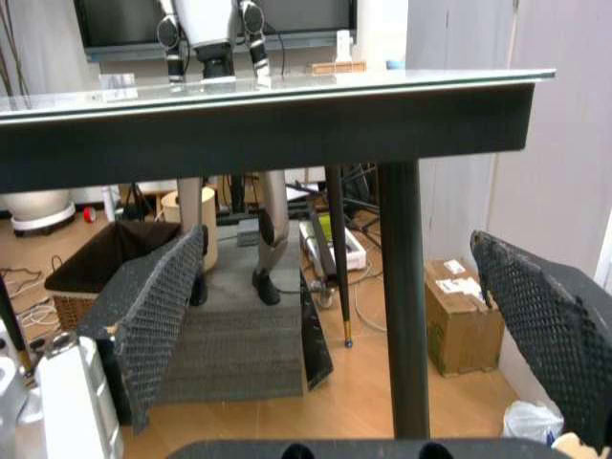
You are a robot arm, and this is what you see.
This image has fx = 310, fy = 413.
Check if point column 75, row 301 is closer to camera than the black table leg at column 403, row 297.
no
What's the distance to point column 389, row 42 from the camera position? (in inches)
around 96.0 in
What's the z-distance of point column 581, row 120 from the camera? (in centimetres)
around 75.4 cm
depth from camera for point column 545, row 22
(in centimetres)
around 83.8 cm
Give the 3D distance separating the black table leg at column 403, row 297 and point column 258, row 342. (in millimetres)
around 833 mm
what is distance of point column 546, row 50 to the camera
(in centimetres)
around 83.9 cm
